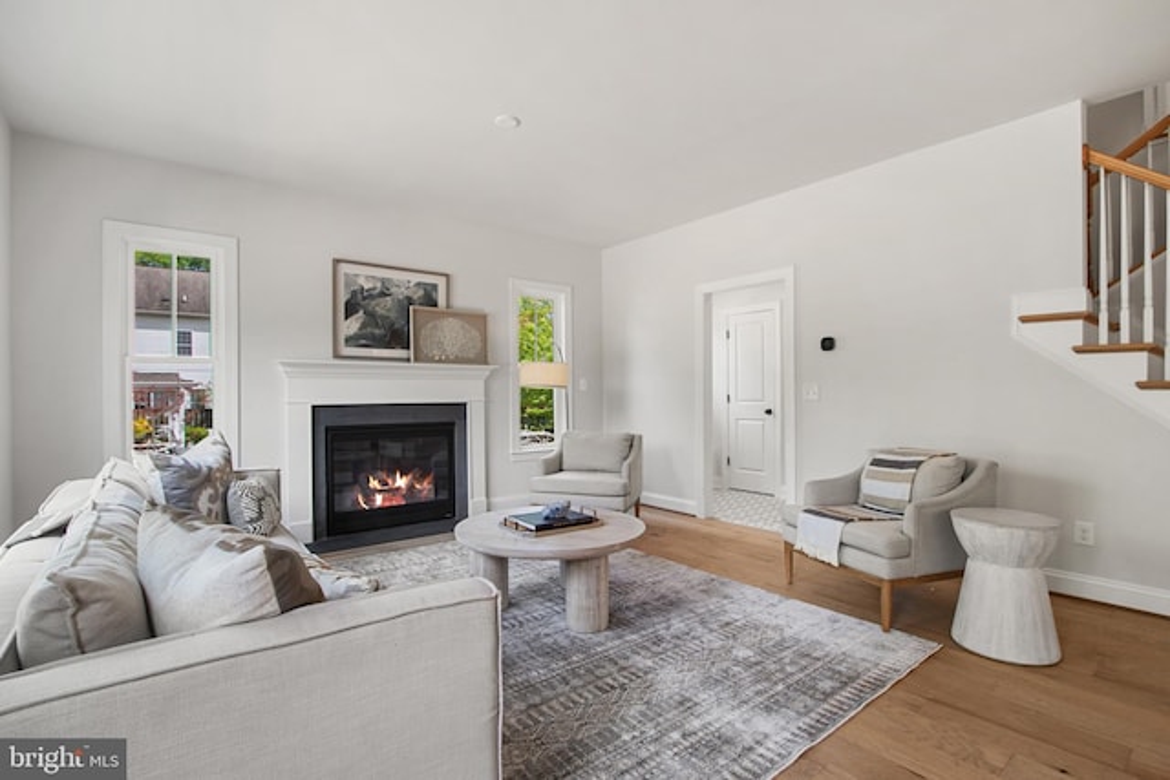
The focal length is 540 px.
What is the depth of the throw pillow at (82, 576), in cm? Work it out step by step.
Edge pixels: (88, 505), (87, 654)
Actual span ~ 25.0 cm
Span in pixels = sqrt((88 - 87)**2 + (654 - 505)**2) = 149 px
Depth = focal length * actual span / span in pixels = 540 * 25.0 / 149 = 90.6 cm
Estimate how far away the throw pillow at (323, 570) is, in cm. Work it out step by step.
Edge pixels: (267, 537), (370, 593)
Actual span ~ 26.3 cm
Span in pixels = sqrt((370 - 267)**2 + (593 - 537)**2) = 117 px
Depth = focal length * actual span / span in pixels = 540 * 26.3 / 117 = 121.4 cm
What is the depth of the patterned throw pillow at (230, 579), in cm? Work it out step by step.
Edge pixels: (138, 579), (316, 579)
Actual span ~ 33.9 cm
Span in pixels = 316 - 138 = 178 px
Depth = focal length * actual span / span in pixels = 540 * 33.9 / 178 = 102.8 cm
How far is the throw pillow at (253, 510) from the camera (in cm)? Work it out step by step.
Edge pixels: (254, 478), (254, 534)
Actual span ~ 25.6 cm
Span in pixels = 534 - 478 = 56 px
Depth = focal length * actual span / span in pixels = 540 * 25.6 / 56 = 246.9 cm
